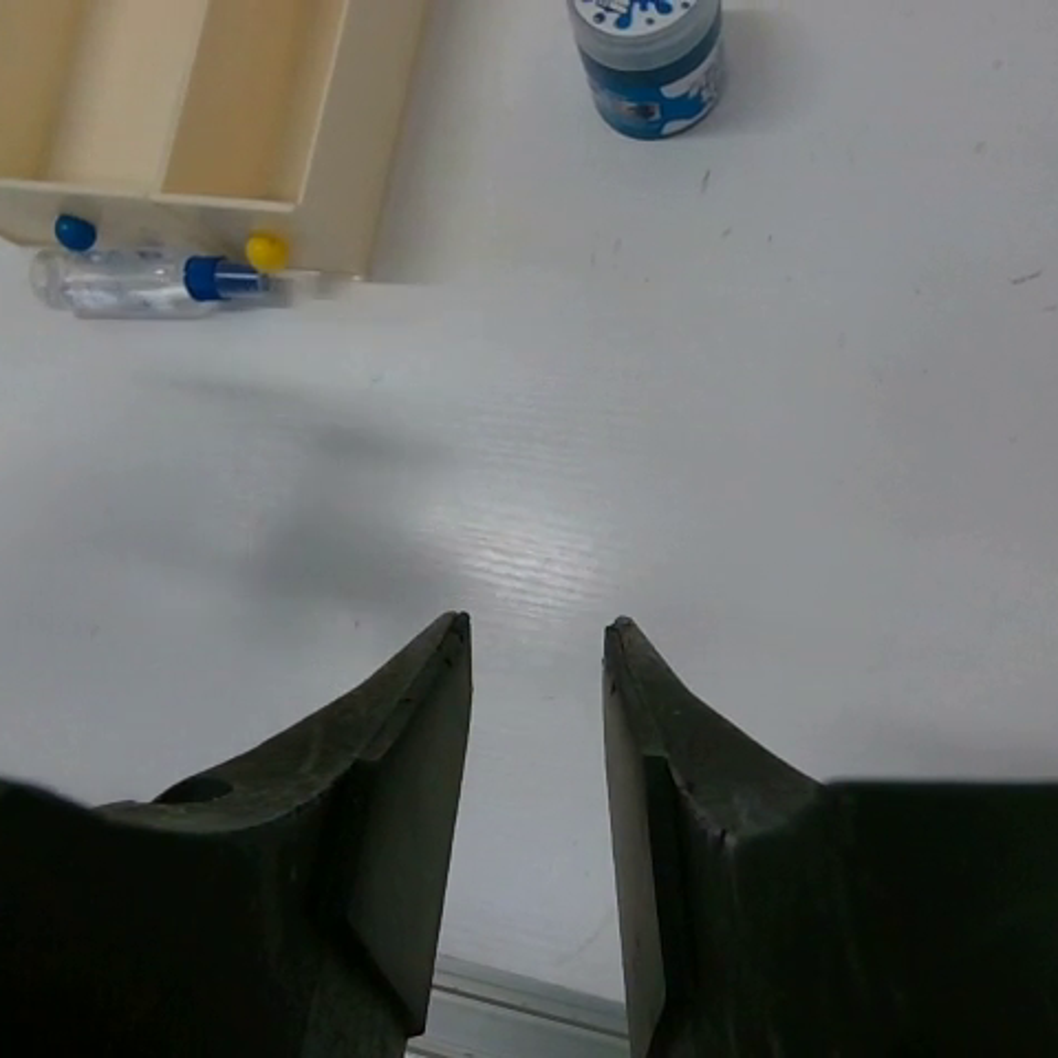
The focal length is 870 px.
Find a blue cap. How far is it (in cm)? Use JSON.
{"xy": [212, 276], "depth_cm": 42.7}
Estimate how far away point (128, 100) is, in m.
0.482
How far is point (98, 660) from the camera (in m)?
0.438
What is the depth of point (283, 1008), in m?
0.062
